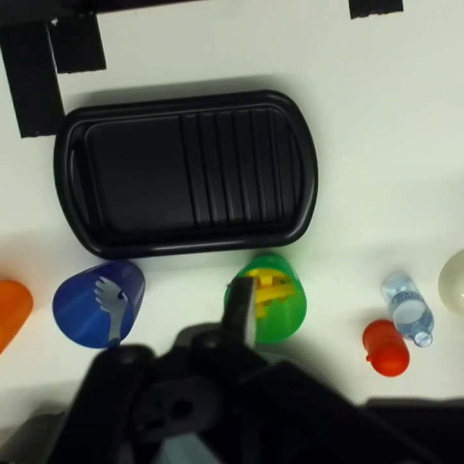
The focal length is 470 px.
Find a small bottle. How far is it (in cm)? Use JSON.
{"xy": [412, 314], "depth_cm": 43.5}
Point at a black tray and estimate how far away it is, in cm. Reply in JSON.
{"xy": [188, 171], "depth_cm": 48.7}
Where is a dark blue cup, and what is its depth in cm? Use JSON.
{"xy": [96, 300], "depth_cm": 49.5}
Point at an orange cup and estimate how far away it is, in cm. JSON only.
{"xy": [5, 297], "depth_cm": 48.4}
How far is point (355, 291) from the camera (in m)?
0.519
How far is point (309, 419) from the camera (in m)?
0.083
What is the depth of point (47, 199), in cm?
50.0
